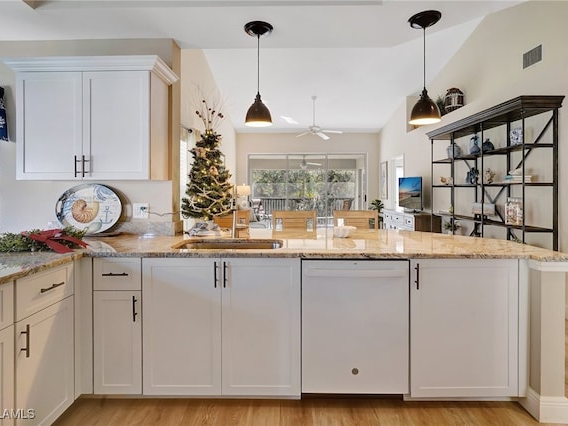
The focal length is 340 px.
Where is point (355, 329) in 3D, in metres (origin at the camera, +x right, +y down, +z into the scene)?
(0.42, 0.69, 2.00)

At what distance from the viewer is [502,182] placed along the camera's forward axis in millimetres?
3934

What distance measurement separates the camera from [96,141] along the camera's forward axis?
2.49 meters

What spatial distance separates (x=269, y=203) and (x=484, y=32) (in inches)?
241

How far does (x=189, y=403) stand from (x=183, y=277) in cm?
78

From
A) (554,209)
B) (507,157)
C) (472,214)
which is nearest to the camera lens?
(554,209)

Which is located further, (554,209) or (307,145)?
(307,145)

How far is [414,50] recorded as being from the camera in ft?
16.7

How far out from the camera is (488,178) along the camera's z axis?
4266 mm

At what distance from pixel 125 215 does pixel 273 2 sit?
197 cm

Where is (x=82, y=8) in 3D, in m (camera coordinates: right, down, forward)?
(-1.40, -1.42, 2.37)

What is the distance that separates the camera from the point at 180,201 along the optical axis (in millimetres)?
3256

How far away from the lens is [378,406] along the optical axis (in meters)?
2.03

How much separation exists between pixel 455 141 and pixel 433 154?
67 cm

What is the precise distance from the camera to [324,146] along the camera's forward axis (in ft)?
30.0

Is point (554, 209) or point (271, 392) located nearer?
point (271, 392)

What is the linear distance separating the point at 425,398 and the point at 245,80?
5615 mm

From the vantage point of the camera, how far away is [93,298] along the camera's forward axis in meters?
2.01

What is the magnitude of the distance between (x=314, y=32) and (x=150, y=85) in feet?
4.32

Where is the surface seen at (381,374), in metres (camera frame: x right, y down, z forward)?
(0.57, 0.95, 2.00)

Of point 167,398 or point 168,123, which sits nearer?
point 167,398

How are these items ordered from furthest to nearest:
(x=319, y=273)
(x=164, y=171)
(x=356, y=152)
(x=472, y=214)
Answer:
(x=356, y=152) → (x=472, y=214) → (x=164, y=171) → (x=319, y=273)

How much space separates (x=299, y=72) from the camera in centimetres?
565
